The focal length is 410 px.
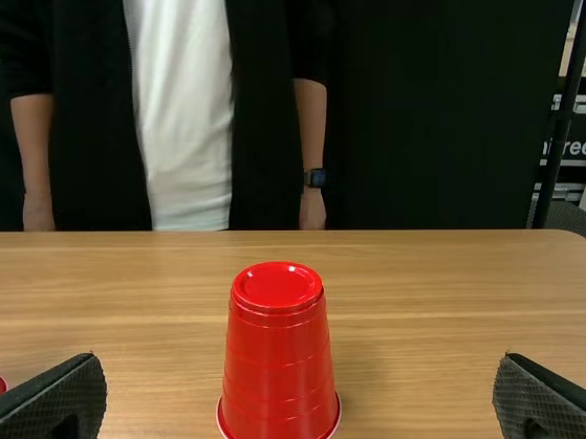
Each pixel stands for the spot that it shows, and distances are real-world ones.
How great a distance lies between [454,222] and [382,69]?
40.4cm

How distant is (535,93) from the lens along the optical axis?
0.884 m

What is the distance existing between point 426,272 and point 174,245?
354mm

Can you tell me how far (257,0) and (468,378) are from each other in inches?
22.02

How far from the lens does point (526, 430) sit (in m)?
0.080

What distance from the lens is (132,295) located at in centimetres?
47.0

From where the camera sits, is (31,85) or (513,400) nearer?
(513,400)

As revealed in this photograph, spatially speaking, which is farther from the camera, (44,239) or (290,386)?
(44,239)

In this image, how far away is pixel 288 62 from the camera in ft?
2.134

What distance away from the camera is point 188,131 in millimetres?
639

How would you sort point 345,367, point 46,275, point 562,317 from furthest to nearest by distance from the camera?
point 46,275 > point 562,317 > point 345,367

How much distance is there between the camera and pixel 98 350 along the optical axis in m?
0.382

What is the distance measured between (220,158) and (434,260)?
0.366 m

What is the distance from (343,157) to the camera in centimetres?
88.0

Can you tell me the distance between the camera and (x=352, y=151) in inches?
34.59

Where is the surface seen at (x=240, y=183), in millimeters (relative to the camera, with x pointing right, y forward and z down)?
(-87, 685, -60)

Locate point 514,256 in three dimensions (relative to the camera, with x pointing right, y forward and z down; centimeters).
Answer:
(31.2, 56.6, 5.2)

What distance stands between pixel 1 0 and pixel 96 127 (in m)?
0.237

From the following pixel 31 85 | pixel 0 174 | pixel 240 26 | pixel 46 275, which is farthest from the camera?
pixel 0 174

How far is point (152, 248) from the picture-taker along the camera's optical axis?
1.930ft

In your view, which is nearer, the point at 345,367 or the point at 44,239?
the point at 345,367

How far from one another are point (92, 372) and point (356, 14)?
84.2 cm

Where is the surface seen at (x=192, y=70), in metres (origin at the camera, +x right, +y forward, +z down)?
(-0.149, 0.607, -0.221)
